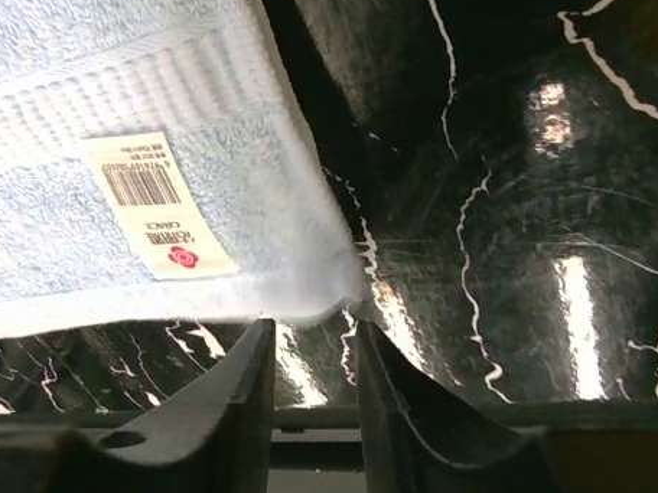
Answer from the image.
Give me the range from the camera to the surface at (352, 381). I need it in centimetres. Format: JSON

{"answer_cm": 19.9}

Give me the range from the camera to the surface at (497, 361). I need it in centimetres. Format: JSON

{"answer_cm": 17.6}

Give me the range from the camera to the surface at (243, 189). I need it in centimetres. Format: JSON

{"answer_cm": 14.7}

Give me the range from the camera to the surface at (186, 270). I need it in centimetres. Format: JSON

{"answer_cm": 17.2}

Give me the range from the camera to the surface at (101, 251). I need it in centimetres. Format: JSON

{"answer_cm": 17.7}

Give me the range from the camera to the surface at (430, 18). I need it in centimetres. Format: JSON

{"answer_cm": 11.8}

